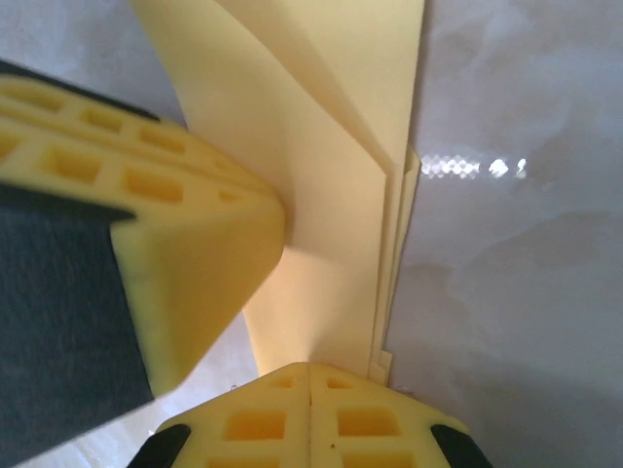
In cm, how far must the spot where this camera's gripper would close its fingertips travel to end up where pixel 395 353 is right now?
2.6

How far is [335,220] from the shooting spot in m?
0.077

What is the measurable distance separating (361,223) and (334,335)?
2.6 centimetres

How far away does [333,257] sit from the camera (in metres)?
0.079

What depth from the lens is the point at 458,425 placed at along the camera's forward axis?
0.063 meters

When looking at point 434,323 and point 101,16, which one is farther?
point 101,16

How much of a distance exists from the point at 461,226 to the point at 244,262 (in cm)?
3.8

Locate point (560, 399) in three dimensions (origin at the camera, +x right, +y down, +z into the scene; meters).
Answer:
(0.040, 0.026, 0.061)

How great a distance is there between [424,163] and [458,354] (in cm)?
3.5

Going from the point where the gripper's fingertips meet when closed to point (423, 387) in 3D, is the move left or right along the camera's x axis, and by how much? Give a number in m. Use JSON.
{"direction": "right", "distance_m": 0.021}

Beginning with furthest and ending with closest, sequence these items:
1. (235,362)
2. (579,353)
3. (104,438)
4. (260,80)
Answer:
(104,438)
(235,362)
(260,80)
(579,353)

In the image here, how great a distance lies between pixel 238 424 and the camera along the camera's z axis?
0.231ft

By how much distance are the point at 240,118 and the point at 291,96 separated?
1.4cm

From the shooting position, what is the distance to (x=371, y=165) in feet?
0.230

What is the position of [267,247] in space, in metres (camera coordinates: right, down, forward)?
(-0.009, 0.002, 0.076)

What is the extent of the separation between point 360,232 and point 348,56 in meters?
0.032

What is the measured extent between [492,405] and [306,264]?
0.044m

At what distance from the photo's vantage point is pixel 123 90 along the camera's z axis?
0.363ft

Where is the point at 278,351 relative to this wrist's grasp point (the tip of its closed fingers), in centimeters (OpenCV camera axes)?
(-0.9, -0.7, 0.1)

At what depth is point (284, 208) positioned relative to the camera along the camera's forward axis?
0.083 m

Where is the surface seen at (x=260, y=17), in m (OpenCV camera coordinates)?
(-0.010, -0.044, 0.076)

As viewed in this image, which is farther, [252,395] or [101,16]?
[101,16]

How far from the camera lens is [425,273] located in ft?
0.230

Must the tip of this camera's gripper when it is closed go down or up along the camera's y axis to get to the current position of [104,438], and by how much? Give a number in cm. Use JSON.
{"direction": "down", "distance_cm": 5.2}

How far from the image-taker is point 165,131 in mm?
78

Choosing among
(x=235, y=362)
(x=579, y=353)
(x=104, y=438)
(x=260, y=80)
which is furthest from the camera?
(x=104, y=438)

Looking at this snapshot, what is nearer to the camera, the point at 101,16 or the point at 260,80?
the point at 260,80
